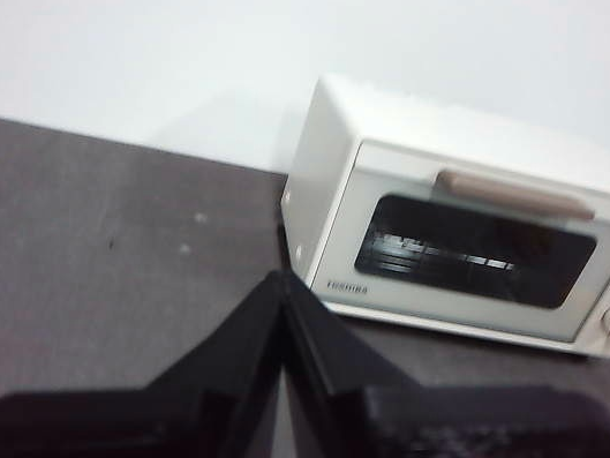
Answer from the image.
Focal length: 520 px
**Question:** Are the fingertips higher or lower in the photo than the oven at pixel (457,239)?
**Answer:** lower

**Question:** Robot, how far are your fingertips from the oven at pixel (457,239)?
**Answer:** 0.396 m

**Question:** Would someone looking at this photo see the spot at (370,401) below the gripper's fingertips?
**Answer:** yes

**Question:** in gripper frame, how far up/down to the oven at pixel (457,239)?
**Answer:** down 0.148 m

